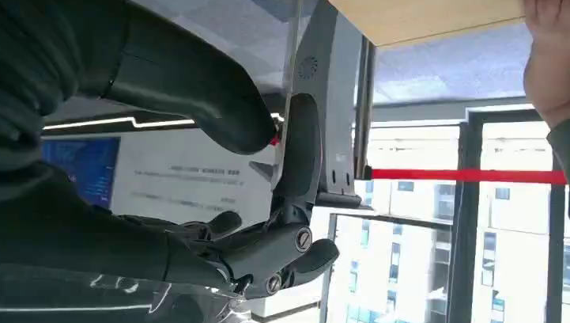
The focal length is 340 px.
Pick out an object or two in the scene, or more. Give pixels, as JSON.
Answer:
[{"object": "card", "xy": [292, 45]}]

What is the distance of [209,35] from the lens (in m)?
2.323

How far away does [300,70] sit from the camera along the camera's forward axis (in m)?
1.353

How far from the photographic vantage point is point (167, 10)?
6.672ft

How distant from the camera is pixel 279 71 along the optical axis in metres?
2.869
